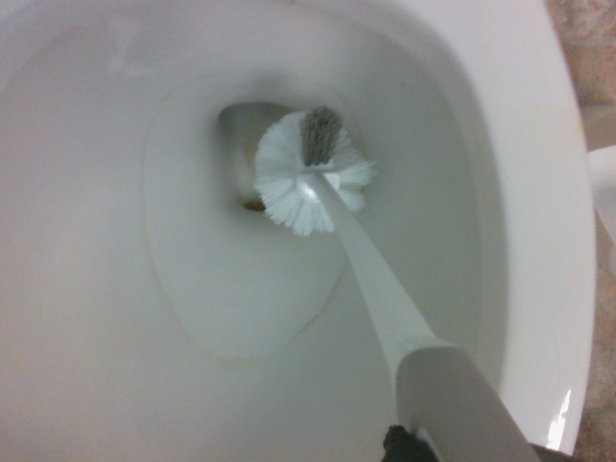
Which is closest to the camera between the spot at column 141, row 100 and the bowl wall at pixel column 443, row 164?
the bowl wall at pixel column 443, row 164
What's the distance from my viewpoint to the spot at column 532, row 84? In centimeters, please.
roughly 27 centimeters
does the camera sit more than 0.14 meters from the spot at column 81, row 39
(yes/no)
yes
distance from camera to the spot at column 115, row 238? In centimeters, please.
roughly 42 centimeters
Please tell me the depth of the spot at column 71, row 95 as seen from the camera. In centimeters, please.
roughly 36 centimeters
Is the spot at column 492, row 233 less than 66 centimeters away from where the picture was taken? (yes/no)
yes
